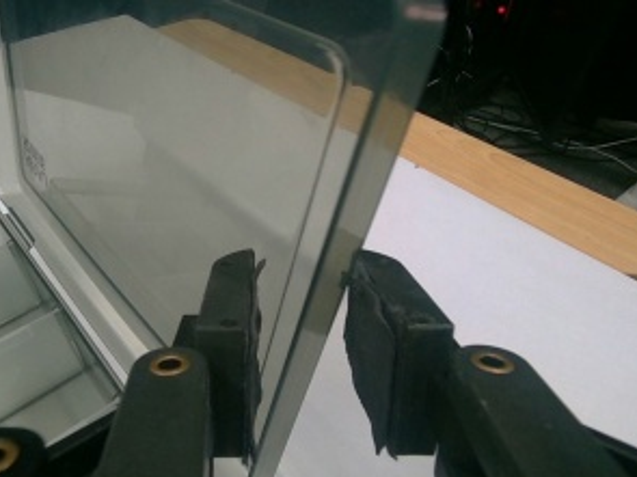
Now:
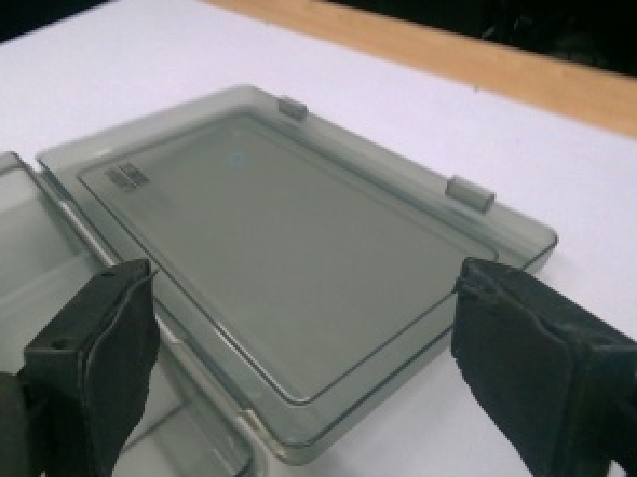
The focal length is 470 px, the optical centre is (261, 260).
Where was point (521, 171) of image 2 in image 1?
[448, 250]
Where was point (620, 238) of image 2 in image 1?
[522, 320]
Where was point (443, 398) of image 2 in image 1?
[370, 458]
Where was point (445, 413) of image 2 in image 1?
[371, 472]
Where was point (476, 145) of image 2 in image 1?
[412, 221]
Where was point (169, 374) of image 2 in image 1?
hidden
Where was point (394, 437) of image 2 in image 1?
out of view
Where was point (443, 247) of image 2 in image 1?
hidden
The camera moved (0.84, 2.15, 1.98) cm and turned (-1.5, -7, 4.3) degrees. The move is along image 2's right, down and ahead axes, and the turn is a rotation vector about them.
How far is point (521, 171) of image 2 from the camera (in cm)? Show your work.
Match in image 1: (448, 250)
Lens distortion: small
Without the rotation = (448, 250) rotated by (1.5, 7, -4.3) degrees = (517, 220)
Shift in y = 220 - 171 = 49 px
Pixels from centre = 220 - 260 = -40 px
Depth = (focal length × move down - pixels from centre × move ahead) / shift = (470 × 2.15 - (-40) × 1.98) / 49 = (1010.5 - (-79.2)) / 49 = 1089.7 / 49 = 22.2 cm
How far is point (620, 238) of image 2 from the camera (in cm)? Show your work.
Match in image 1: (522, 320)
Lens distortion: small
Without the rotation = (522, 320) rotated by (1.5, 7, -4.3) degrees = (606, 288)
Shift in y = 288 - 238 = 50 px
Pixels from centre = 288 - 260 = 28 px
Depth = (focal length × move down - pixels from centre × move ahead) / shift = (470 × 2.15 - 28 × 1.98) / 50 = (1010.5 - 55.44) / 50 = 955.06 / 50 = 19.1 cm
